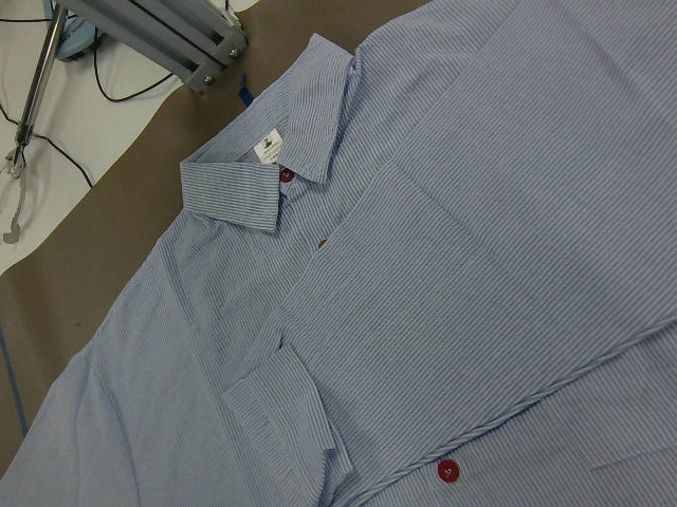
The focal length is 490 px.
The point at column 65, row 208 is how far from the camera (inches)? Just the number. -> 27.8
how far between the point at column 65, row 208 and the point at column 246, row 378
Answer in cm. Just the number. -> 49.2
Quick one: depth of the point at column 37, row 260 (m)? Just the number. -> 0.537
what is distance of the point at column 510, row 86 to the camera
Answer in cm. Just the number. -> 31.4
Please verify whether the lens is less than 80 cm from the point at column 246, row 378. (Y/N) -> Y
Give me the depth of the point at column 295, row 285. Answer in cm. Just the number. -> 37.1
